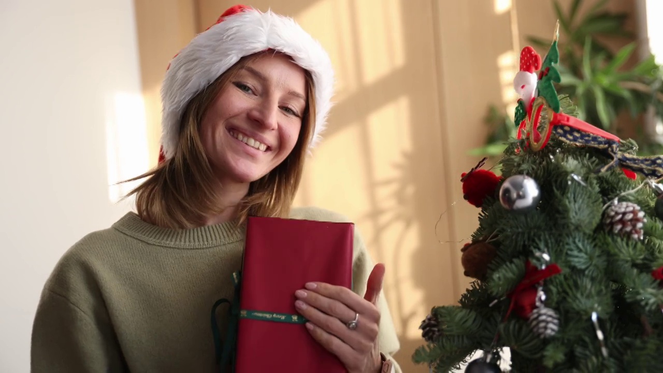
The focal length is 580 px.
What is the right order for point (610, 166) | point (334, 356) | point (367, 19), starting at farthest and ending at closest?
point (367, 19) → point (334, 356) → point (610, 166)

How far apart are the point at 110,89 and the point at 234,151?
153 centimetres

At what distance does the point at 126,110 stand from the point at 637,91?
204 centimetres

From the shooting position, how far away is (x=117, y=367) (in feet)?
3.67

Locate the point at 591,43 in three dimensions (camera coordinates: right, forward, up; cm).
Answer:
(102, 229, 56)

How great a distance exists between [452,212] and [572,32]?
0.87m

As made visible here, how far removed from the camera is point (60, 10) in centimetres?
214

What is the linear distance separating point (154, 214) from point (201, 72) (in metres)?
0.30

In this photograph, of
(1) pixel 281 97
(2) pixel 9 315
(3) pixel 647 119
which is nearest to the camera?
(1) pixel 281 97

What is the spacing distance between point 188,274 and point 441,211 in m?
1.64

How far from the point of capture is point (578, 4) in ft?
7.59

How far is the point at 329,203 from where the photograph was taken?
2643 mm

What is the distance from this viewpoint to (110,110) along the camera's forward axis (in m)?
2.40

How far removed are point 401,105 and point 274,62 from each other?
4.91 feet

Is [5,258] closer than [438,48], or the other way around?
[5,258]

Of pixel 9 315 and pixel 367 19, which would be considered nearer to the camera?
pixel 9 315

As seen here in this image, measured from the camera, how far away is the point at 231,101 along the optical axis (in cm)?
113

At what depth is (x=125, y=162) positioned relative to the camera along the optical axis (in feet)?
8.16

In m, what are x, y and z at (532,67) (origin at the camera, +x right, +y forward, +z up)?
(0.27, 0.78, 0.16)

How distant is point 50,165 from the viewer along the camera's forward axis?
2.02 meters

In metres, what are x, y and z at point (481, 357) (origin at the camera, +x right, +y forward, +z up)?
(0.17, 0.65, -0.19)

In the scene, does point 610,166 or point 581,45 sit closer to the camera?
point 610,166

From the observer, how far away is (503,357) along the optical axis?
0.71 m
